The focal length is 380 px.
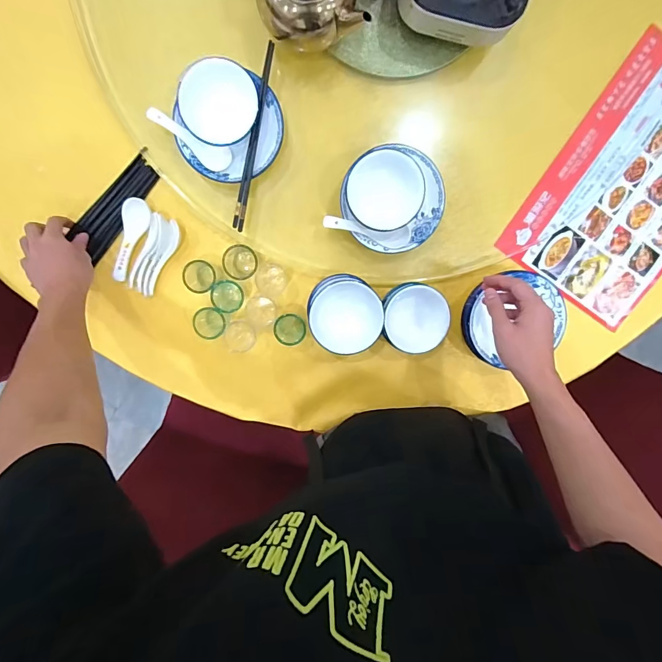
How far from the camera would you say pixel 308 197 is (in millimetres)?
634

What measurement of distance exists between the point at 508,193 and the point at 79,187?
77.7 centimetres

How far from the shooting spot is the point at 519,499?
47.7cm

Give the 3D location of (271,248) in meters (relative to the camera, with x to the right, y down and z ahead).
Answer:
(-0.101, -0.140, 0.640)

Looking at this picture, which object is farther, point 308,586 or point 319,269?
point 319,269

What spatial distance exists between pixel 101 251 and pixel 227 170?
0.253m

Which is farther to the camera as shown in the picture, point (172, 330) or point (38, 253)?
point (172, 330)

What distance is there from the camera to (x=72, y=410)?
34.5 centimetres

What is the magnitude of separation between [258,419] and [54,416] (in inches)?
15.60

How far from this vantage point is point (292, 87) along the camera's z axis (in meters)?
0.599

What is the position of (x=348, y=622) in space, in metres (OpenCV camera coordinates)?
(0.010, 0.170, 0.226)

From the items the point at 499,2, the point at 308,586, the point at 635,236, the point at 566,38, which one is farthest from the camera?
the point at 635,236

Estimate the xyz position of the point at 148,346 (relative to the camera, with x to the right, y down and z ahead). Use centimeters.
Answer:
(-31.7, 2.7, 65.8)

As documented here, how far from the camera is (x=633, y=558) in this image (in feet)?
1.034

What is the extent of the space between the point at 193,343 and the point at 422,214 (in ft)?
1.458

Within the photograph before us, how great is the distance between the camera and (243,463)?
0.942 meters

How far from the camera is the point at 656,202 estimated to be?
670 millimetres

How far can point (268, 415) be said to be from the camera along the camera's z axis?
27.65 inches

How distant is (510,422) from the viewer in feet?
2.380

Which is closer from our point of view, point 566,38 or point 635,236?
point 566,38

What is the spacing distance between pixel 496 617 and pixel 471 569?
0.041 m

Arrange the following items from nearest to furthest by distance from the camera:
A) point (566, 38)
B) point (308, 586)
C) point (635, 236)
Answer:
point (308, 586) < point (566, 38) < point (635, 236)

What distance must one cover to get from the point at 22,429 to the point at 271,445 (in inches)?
26.84
